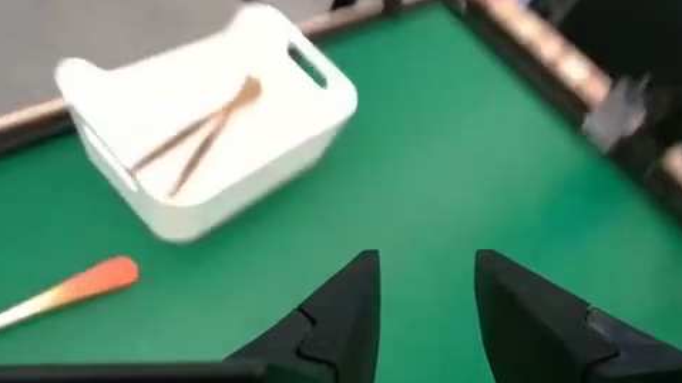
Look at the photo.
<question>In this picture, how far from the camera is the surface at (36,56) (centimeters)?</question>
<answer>146</answer>
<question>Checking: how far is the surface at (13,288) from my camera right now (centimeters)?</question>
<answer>33</answer>
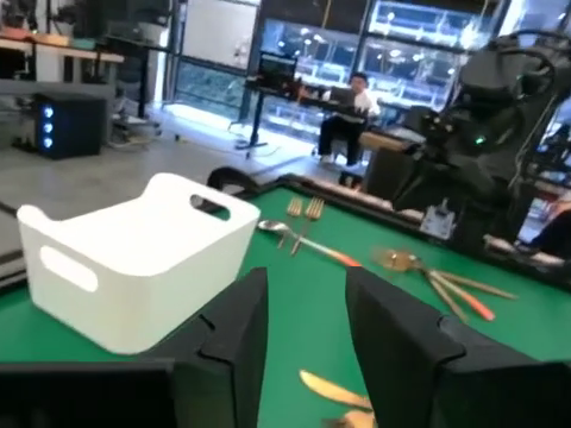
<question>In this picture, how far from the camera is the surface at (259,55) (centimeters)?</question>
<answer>463</answer>
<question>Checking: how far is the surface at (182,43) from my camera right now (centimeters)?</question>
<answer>528</answer>
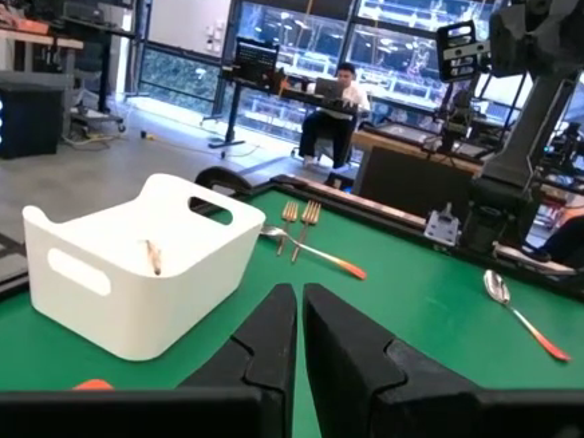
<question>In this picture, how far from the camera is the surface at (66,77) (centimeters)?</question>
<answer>338</answer>
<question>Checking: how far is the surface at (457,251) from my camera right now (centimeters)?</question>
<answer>73</answer>
